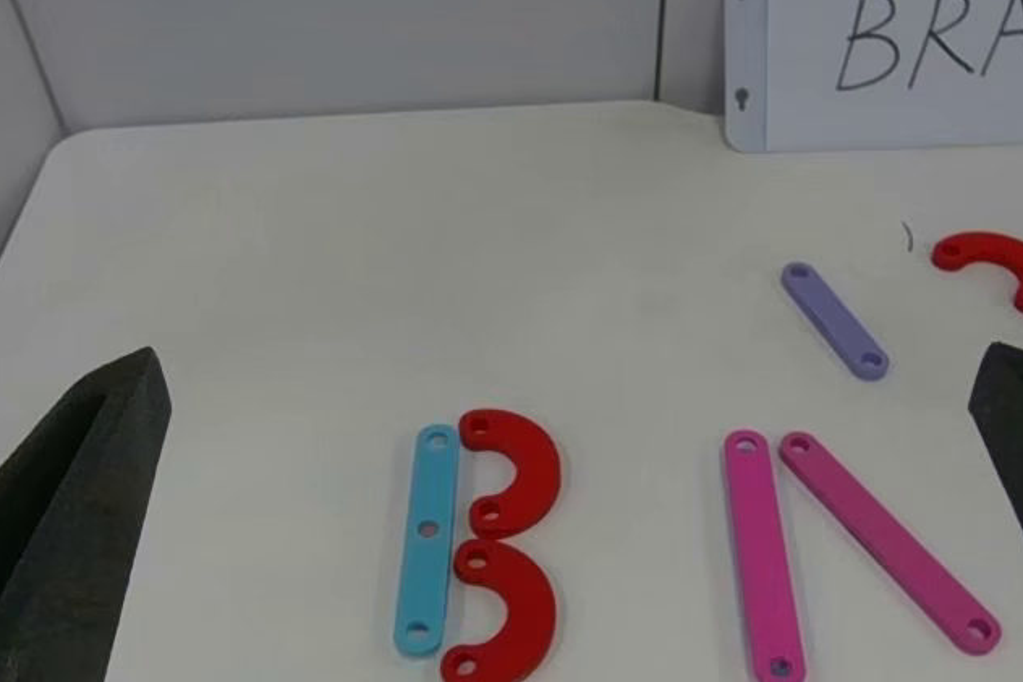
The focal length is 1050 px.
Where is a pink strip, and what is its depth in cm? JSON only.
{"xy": [853, 506], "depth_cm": 44.4}
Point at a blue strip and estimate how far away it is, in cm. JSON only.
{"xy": [436, 457], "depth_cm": 46.8}
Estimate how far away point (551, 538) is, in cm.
45.1
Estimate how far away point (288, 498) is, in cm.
47.6
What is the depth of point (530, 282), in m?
0.559
